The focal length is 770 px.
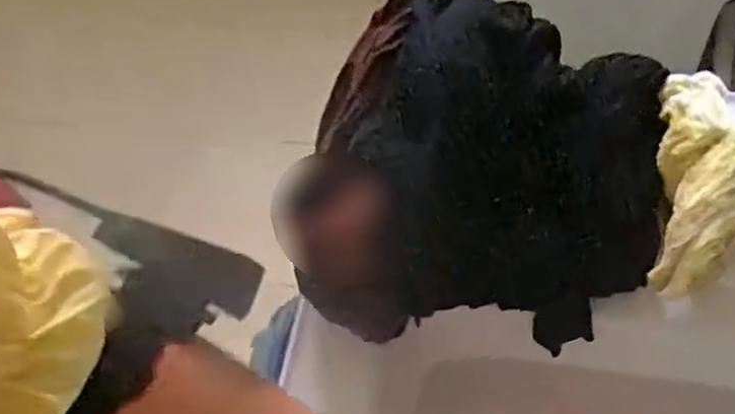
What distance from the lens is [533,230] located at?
0.521 meters

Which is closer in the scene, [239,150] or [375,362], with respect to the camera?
[375,362]

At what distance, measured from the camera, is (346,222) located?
1.693 feet

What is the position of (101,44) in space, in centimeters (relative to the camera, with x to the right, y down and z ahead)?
(-54.9, -34.3, 186.4)

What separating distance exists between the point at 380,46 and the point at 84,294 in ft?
0.848

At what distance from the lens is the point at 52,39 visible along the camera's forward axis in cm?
184.7

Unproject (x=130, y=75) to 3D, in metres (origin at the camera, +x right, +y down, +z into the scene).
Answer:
(-0.496, -0.279, 1.868)

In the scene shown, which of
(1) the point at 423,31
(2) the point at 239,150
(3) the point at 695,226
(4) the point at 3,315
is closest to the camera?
(4) the point at 3,315

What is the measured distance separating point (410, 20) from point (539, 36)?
0.085 meters

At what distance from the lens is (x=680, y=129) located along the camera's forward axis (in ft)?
1.582

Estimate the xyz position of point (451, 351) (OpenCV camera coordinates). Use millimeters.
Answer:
(58, 100, 526)

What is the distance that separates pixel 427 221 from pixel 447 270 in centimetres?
3.6

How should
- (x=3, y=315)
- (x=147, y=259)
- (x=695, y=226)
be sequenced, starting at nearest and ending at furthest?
(x=3, y=315) → (x=147, y=259) → (x=695, y=226)

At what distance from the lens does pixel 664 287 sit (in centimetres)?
46.2

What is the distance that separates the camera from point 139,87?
1.874 meters

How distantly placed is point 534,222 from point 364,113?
0.135 meters

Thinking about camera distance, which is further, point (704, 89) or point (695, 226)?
point (704, 89)

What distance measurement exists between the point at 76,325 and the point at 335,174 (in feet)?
0.700

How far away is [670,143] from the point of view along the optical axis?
19.09 inches

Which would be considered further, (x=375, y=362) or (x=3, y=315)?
(x=375, y=362)

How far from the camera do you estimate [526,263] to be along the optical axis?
1.707 ft

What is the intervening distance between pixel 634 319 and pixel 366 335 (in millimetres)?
181

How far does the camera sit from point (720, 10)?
126.6 centimetres
